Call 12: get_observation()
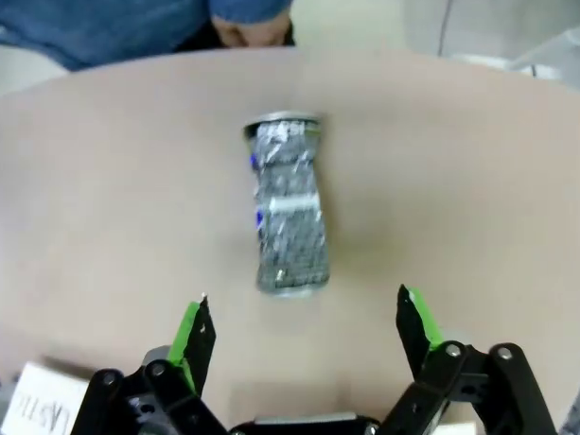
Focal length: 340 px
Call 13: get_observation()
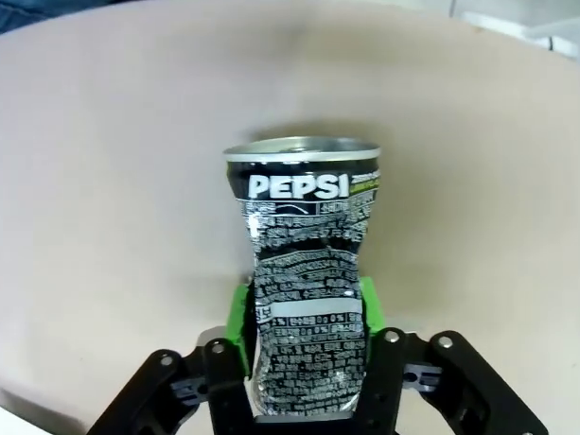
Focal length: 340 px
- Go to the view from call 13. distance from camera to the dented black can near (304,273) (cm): 11.8
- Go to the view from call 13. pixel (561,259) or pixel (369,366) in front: pixel (369,366)
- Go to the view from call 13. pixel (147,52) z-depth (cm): 12.4
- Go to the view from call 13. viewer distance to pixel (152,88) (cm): 12.9
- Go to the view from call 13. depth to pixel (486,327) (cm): 15.2
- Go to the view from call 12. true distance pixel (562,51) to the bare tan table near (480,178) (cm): 89.1
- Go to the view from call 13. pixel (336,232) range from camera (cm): 11.7
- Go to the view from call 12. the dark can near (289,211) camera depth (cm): 21.0
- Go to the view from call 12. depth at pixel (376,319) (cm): 25.5
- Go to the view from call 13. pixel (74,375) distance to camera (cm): 19.2
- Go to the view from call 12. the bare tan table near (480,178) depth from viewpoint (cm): 22.9
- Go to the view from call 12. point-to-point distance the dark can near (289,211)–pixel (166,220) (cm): 11.4
